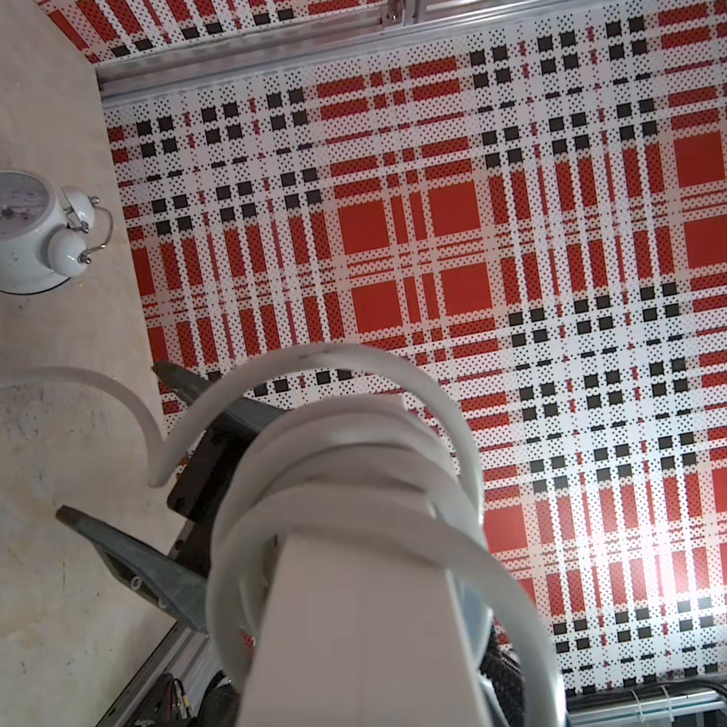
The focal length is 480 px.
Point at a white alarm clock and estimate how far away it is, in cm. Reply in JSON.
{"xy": [21, 226], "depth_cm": 35.8}
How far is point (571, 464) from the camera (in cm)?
76.9
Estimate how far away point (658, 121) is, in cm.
72.5
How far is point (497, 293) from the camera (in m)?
0.749
